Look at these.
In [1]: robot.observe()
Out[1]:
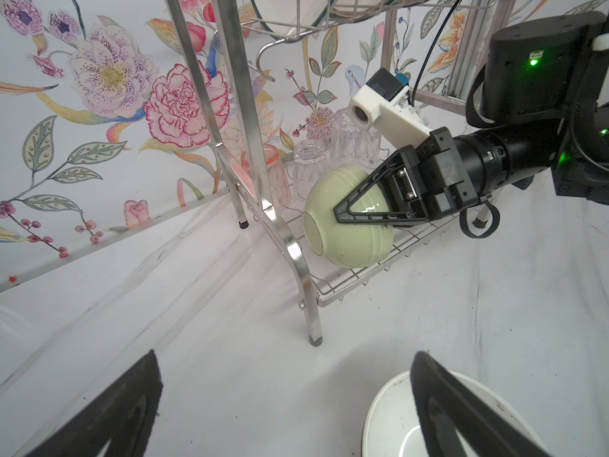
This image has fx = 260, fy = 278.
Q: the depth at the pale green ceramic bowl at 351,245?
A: 26.4 cm
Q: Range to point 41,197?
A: 39.3 cm
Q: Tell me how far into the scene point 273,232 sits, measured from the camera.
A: 23.5 cm
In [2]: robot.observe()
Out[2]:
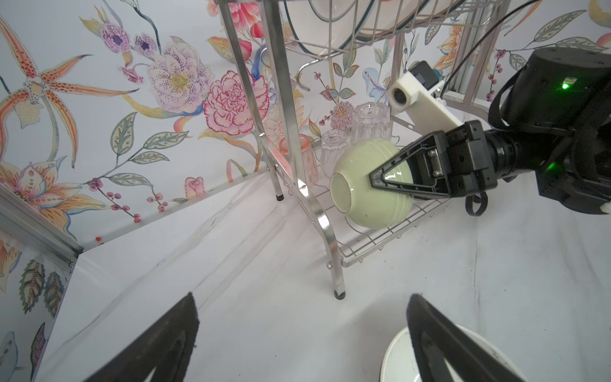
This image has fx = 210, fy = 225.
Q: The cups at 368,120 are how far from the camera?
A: 39.3 cm
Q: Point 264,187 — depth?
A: 51.4 cm
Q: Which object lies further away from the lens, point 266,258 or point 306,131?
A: point 306,131
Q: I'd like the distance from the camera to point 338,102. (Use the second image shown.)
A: 62.7 cm
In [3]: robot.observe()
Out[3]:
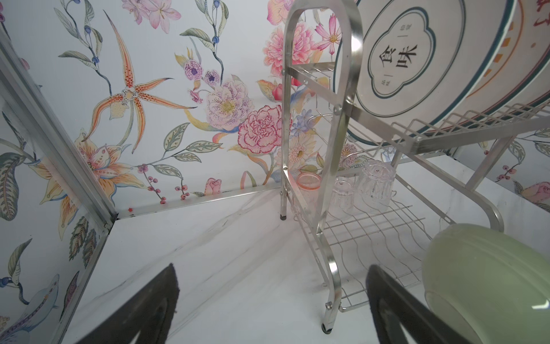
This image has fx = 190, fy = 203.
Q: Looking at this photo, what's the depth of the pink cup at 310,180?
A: 41.2 cm
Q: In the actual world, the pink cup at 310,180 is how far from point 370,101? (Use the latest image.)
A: 19.3 cm
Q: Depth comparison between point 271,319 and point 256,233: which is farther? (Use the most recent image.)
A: point 256,233
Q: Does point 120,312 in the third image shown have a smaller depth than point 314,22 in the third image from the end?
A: yes
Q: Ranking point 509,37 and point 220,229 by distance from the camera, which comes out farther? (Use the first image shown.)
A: point 220,229
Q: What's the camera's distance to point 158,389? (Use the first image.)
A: 9.3 cm
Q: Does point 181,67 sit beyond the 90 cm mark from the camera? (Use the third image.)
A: no
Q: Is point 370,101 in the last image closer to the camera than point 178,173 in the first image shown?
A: yes
